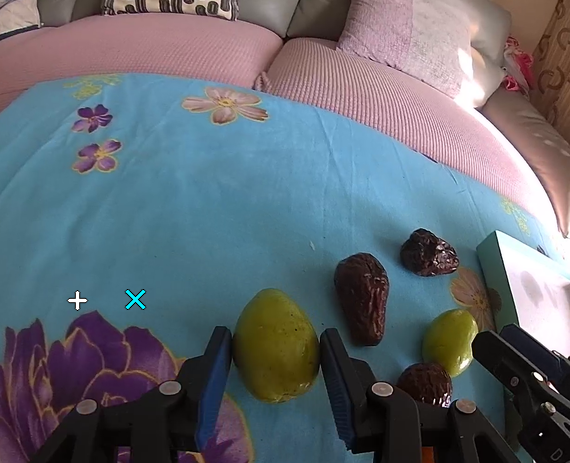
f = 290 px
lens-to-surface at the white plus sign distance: 122 mm
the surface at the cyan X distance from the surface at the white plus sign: 35 mm
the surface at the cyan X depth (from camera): 135 mm
